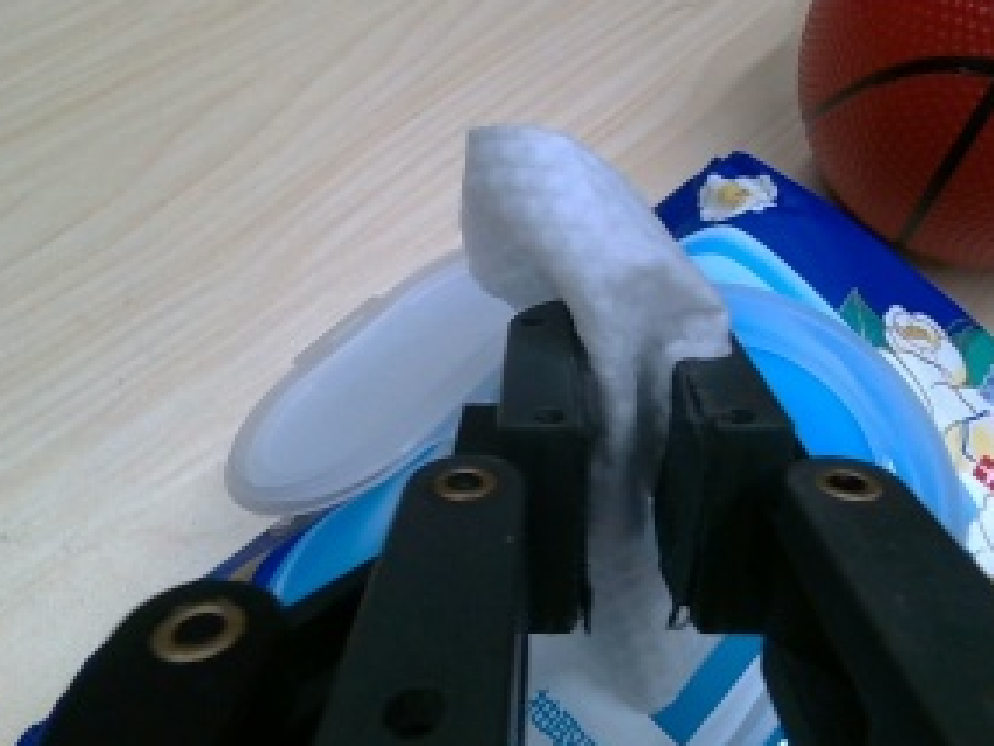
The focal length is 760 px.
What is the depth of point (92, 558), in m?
0.187
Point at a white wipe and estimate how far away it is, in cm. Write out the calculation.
Location: (568, 239)
Edge pixels: (570, 137), (668, 700)
Size in pixels = sqrt((668 - 570)^2 + (700 - 137)^2) = 571 px
True size ≈ 7.4 cm
Distance from the camera = focal length * true size / size in pixels = 760 * 7.4 / 571 = 9.8 cm
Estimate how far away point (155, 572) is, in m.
0.187
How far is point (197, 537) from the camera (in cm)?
19.2
